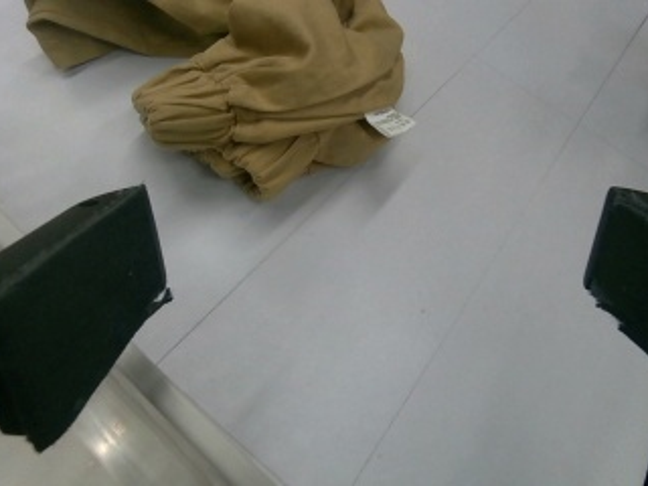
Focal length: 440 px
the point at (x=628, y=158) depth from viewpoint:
12.0 inches.
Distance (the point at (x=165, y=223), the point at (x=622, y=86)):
14.5 inches.
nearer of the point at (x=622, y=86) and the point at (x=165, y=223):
The point at (x=165, y=223).
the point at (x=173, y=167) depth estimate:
9.2 inches.
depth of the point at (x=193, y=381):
7.2 inches.
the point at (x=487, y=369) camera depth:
8.1 inches.
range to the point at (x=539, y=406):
8.0 inches.
